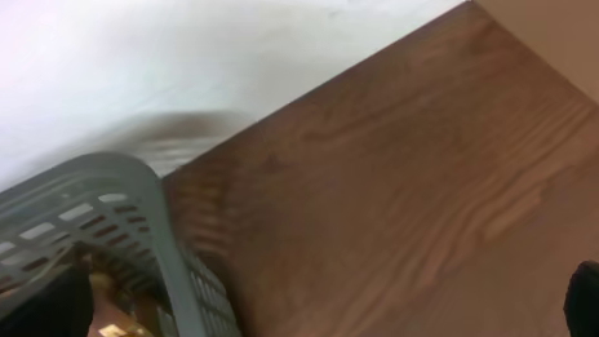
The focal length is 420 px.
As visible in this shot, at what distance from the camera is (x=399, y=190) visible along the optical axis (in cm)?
59.5

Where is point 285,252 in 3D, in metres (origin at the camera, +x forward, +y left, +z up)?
(0.593, 0.017, -0.116)

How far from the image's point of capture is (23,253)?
1.336 ft

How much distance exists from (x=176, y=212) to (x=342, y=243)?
0.260 meters

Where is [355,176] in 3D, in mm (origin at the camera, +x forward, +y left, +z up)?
(620, -85, -11)

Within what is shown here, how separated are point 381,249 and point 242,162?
25.7cm

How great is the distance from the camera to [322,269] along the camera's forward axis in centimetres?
57.2

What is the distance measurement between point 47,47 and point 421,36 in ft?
1.805

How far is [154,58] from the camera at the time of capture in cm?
51.8

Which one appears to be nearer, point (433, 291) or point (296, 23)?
point (433, 291)

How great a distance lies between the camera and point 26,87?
18.57 inches

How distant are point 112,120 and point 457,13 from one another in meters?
0.585

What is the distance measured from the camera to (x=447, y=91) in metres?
0.650

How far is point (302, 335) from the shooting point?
0.540 metres

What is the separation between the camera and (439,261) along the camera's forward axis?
21.31 inches

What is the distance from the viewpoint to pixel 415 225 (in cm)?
56.9

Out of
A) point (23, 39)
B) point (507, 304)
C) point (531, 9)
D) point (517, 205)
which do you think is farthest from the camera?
point (531, 9)

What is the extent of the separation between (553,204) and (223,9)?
0.497m

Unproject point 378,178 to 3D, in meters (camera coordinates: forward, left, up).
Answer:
(0.610, -0.118, -0.015)

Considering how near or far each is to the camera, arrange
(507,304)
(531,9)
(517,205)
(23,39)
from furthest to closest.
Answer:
(531,9)
(517,205)
(507,304)
(23,39)

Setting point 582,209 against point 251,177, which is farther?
point 251,177

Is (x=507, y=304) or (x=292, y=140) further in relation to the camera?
(x=292, y=140)

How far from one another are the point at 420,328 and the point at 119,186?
37.9 cm
